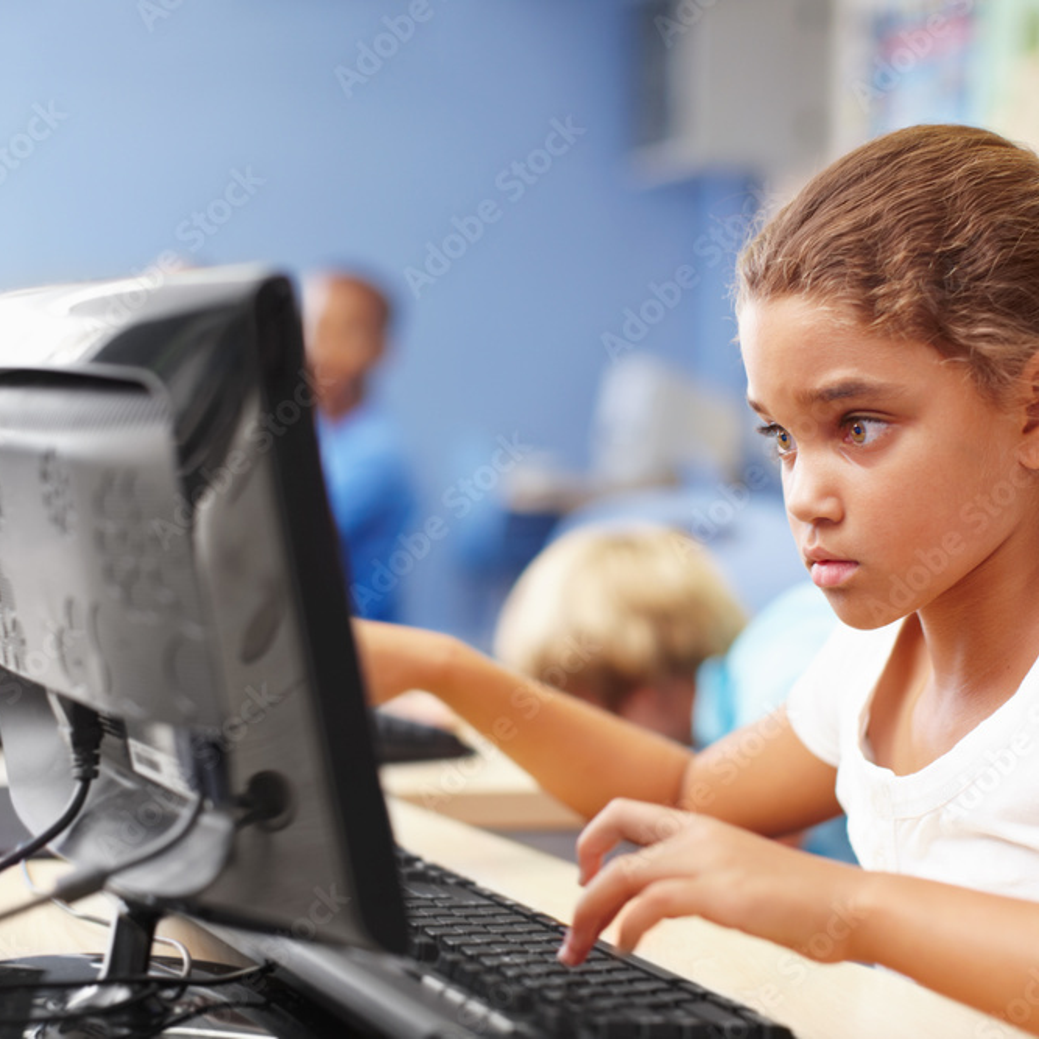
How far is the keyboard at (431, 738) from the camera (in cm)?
128.9
